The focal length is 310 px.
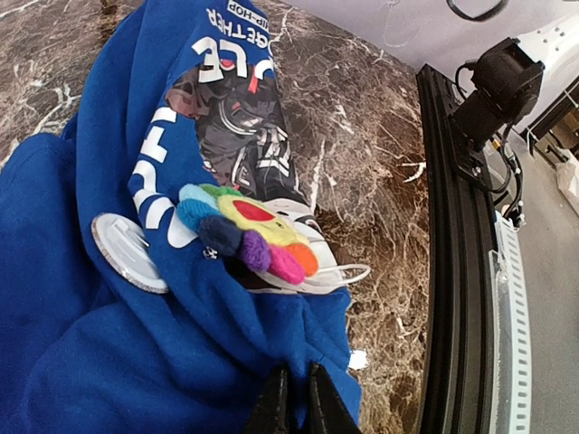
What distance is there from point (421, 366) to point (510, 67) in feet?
1.10

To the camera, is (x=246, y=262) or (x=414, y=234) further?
(x=414, y=234)

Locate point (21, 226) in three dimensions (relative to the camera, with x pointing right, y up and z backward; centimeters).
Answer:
(-12.9, -0.5, -11.4)

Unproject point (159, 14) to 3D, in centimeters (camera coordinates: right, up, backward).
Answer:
(-9.1, 14.7, -18.1)

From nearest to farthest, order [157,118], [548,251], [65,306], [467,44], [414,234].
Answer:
1. [65,306]
2. [157,118]
3. [414,234]
4. [548,251]
5. [467,44]

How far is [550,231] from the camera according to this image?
1.221 feet

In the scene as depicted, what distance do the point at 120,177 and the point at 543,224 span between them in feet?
1.77

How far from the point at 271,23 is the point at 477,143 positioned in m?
0.33

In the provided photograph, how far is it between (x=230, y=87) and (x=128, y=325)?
160 mm

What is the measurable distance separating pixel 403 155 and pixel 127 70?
10.54 inches

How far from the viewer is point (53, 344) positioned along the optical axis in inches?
3.68

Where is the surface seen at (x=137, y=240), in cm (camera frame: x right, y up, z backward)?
(-6.3, -1.1, -12.2)

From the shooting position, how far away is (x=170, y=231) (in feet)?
0.41

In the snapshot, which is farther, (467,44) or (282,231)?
(467,44)

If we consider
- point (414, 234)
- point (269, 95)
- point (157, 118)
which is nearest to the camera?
point (157, 118)

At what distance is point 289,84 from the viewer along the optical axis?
11.92 inches

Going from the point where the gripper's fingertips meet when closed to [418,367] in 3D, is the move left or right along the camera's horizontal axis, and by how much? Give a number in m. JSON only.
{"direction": "right", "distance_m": 0.091}

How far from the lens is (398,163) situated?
295 mm

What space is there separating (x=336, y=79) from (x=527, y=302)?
0.34 m

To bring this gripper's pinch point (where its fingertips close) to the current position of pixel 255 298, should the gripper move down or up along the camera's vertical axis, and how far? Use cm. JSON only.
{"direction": "up", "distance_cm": 2.3}

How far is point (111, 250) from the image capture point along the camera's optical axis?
11.0 centimetres

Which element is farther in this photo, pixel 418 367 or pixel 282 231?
pixel 418 367

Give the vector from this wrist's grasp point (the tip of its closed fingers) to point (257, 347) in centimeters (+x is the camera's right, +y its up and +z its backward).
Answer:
(-1.2, 1.0, -0.5)

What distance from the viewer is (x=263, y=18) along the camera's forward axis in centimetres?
22.7

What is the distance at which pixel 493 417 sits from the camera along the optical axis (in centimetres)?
17.9

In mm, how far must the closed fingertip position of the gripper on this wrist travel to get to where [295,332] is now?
16

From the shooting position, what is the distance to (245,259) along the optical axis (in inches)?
4.55
